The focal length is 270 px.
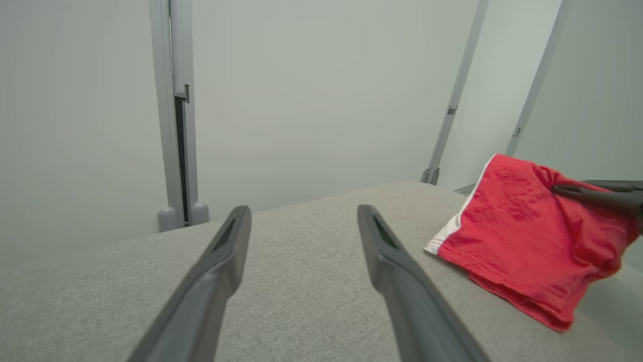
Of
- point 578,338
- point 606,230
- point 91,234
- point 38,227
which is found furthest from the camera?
point 91,234

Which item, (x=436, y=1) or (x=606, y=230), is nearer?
(x=606, y=230)

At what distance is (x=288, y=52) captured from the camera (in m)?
0.619

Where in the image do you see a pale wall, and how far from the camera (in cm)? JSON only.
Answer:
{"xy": [311, 82], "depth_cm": 68.0}

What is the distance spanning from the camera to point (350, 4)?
67.0 cm

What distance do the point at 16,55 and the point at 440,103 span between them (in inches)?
44.26

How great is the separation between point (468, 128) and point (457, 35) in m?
0.428

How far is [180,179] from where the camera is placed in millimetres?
575

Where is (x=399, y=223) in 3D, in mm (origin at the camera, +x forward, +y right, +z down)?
(400, 116, 63)

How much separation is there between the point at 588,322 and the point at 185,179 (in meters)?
0.670

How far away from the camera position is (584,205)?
0.901 ft

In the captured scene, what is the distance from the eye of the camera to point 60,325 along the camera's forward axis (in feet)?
0.552

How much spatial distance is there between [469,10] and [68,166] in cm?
120.9

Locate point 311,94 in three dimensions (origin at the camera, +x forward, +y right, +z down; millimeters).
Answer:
(692, -25, -219)

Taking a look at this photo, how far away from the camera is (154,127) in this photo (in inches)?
19.93

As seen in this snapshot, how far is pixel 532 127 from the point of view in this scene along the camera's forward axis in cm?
100.9

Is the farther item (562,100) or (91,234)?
(562,100)

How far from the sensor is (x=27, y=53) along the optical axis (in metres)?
0.364
